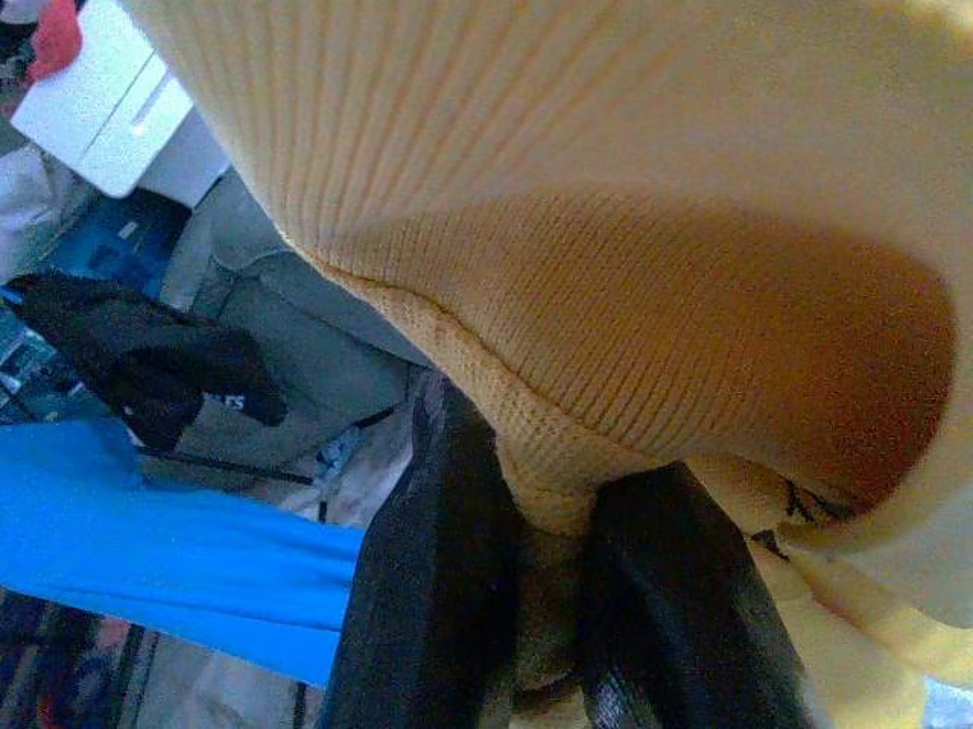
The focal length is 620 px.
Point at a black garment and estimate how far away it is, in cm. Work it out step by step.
Location: (99, 319)
Endpoints: (121, 417), (163, 305)
Apparent size = √((163 - 121)² + (417 - 305)²) = 120 px
Real size ≈ 15.6 cm
Distance from the camera = focal length · real size / apparent size = 620 · 15.6 / 120 = 80.6 cm
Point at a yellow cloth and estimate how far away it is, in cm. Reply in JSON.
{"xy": [666, 227], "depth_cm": 6.0}
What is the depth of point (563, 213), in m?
0.06
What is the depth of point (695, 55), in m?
0.06
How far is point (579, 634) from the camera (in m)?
0.07
